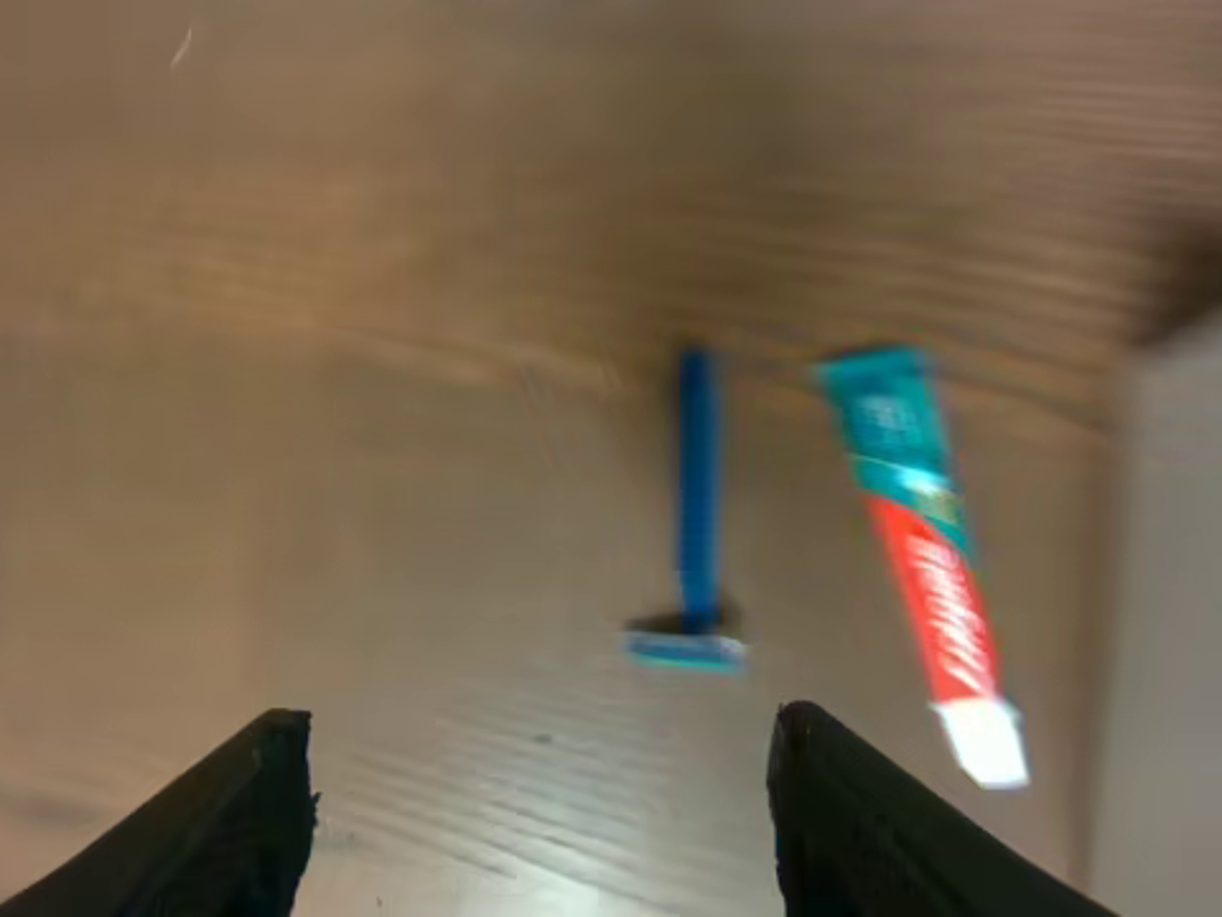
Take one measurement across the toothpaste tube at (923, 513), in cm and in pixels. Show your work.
True size ≈ 15.5 cm
Edges: (867, 352), (1019, 785)
Size in the image = √((1019 − 867)² + (785 − 352)²) = 459 px
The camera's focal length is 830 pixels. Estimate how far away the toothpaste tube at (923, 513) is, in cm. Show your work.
Distance = focal length × true size / size in the image = 830 × 15.5 / 459 = 28.0 cm
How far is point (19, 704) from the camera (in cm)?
34.2
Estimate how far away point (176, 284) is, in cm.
35.9
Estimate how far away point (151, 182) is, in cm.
36.9
